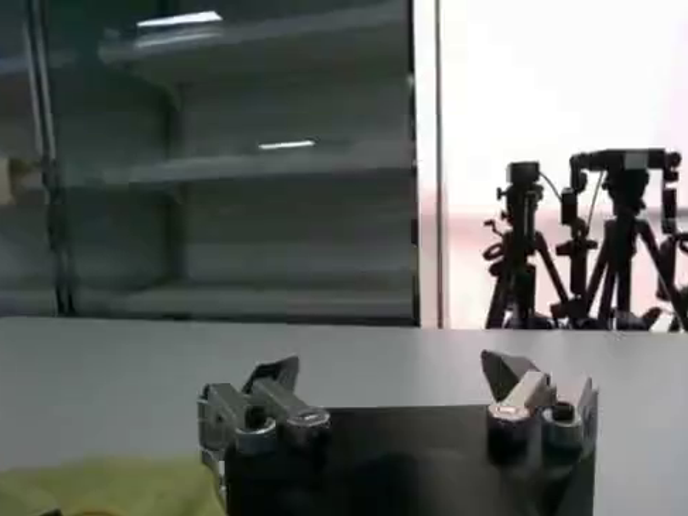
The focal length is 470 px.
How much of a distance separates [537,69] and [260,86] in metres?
0.91

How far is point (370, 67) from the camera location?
1484mm

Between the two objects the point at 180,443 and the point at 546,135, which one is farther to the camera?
the point at 546,135

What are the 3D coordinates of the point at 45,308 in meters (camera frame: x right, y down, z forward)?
(-0.876, 0.151, 1.447)

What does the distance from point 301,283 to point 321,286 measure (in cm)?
8.9

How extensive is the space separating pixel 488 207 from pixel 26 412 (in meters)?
1.31

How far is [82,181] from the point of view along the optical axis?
134.6cm

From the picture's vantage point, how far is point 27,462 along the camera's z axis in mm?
385

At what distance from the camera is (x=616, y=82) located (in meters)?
1.43

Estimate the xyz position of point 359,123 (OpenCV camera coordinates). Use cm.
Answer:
(5.3, -43.1, 152.1)

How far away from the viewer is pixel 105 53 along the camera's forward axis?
1.38 metres

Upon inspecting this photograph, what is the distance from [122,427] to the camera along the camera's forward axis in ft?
1.42

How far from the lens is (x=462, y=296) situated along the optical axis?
150.9cm

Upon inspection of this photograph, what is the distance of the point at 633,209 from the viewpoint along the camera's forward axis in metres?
1.12

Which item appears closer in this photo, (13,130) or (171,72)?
(171,72)

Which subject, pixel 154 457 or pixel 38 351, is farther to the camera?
pixel 38 351

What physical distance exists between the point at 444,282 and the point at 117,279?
39.56 inches
